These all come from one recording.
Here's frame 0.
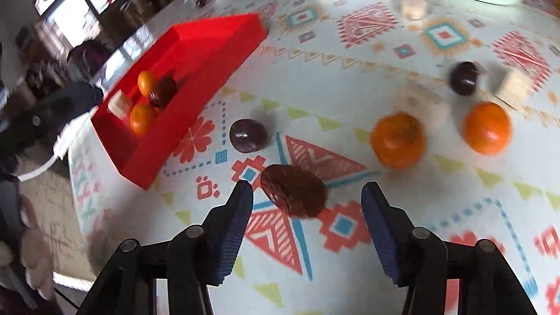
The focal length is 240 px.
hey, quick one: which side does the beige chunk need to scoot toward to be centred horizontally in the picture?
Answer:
left
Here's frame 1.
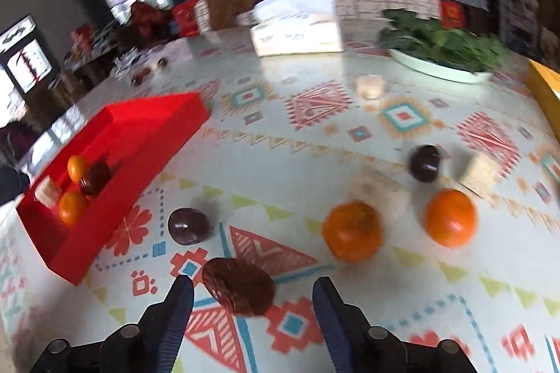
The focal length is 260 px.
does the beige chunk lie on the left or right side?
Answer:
right
